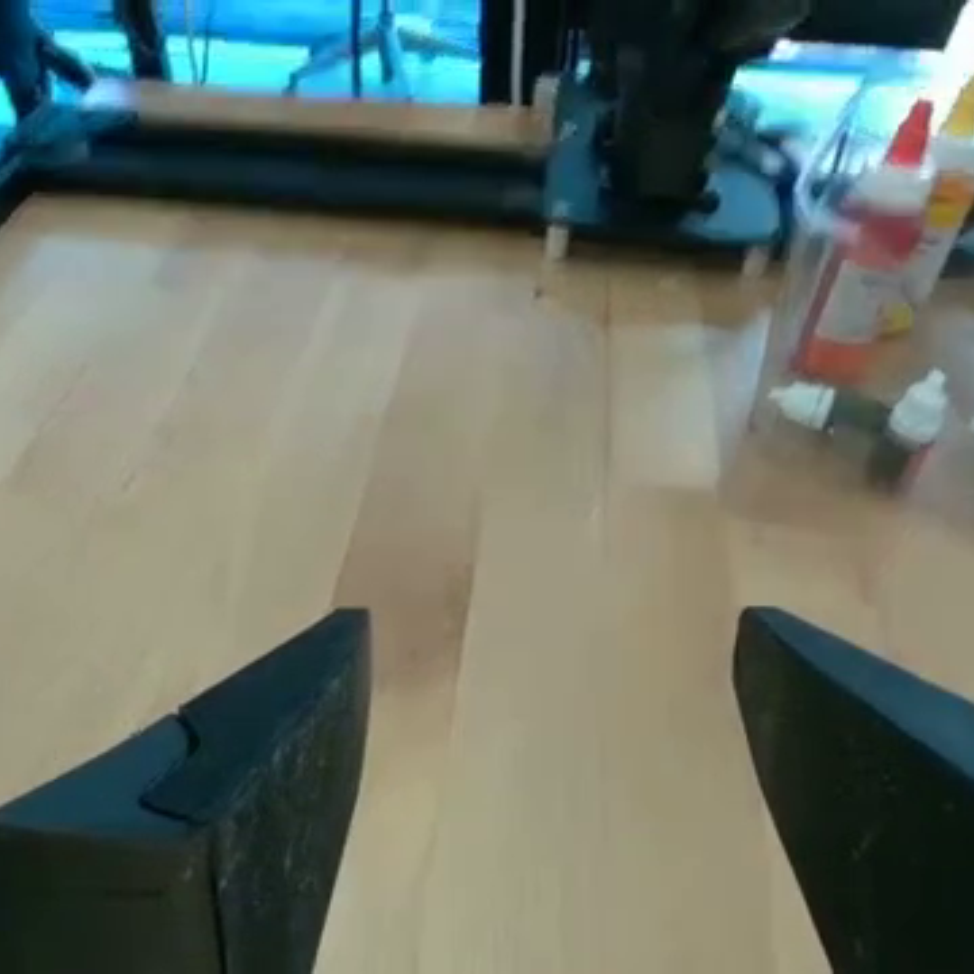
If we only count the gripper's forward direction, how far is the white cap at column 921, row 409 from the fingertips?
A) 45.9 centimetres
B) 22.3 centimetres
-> B) 22.3 centimetres
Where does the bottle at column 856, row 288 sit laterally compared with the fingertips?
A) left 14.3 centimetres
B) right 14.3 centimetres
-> B) right 14.3 centimetres
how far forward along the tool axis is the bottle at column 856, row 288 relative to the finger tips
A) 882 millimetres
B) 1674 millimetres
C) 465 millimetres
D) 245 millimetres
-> D) 245 millimetres
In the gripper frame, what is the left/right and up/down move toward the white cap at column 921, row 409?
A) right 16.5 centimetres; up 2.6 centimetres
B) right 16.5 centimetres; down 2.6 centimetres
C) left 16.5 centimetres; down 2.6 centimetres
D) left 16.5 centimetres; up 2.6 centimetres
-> B) right 16.5 centimetres; down 2.6 centimetres
